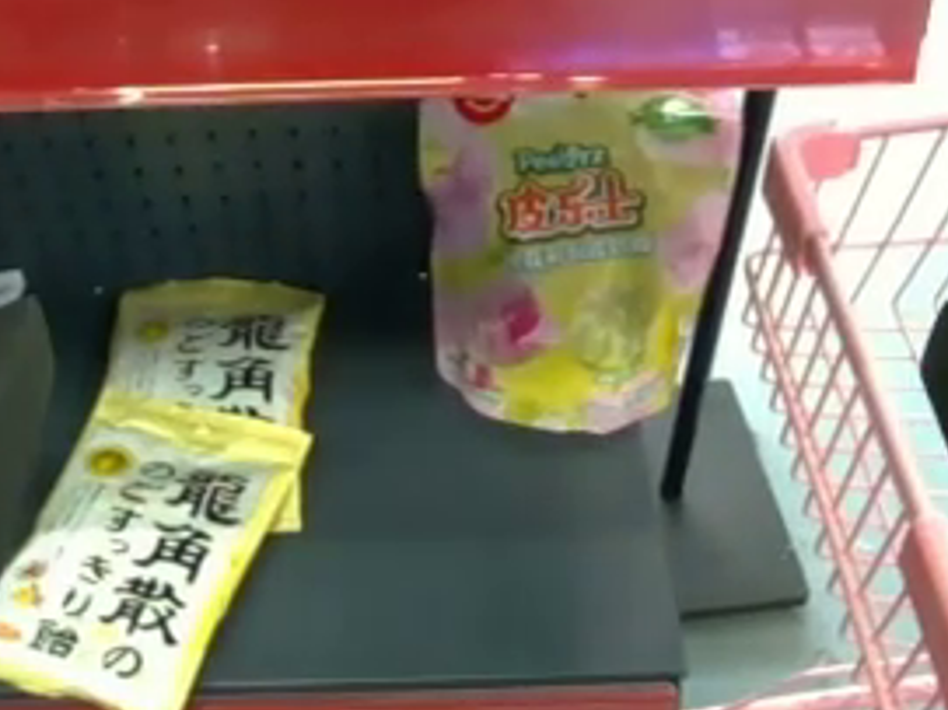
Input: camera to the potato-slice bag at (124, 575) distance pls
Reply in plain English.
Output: The camera is 0.607 m from the potato-slice bag at (124, 575).
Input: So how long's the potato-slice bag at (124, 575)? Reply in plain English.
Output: Best guess, 0.177 m.
